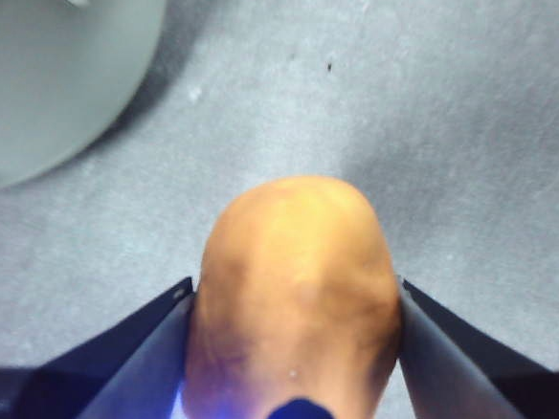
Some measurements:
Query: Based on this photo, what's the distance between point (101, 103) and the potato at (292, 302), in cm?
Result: about 18.2 cm
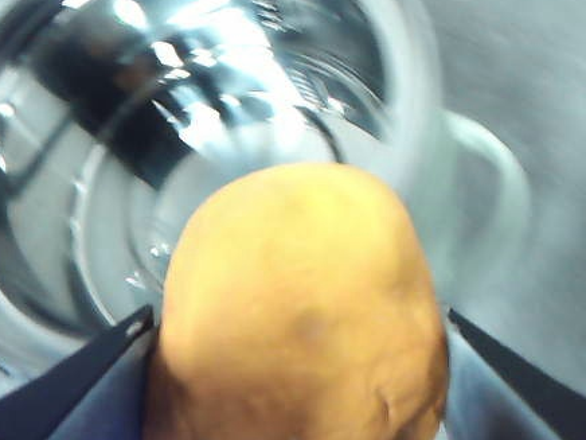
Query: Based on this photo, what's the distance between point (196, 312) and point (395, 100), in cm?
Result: about 16.1 cm
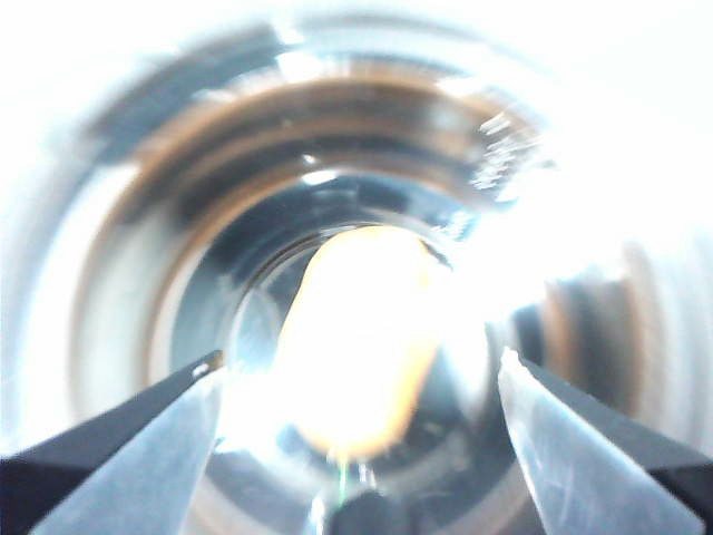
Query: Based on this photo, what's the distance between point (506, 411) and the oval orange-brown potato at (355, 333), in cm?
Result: about 7.7 cm
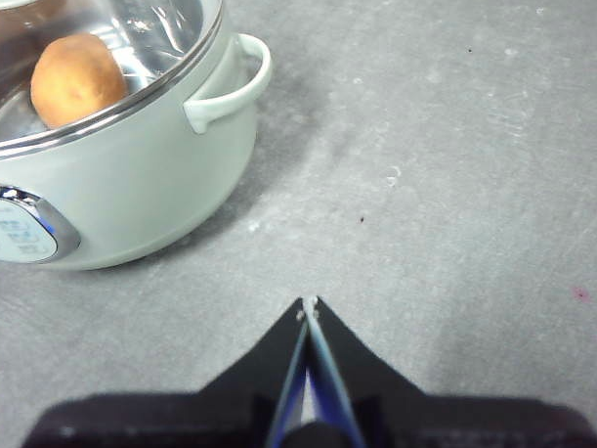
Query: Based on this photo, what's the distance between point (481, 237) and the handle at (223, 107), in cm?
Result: about 20.9 cm
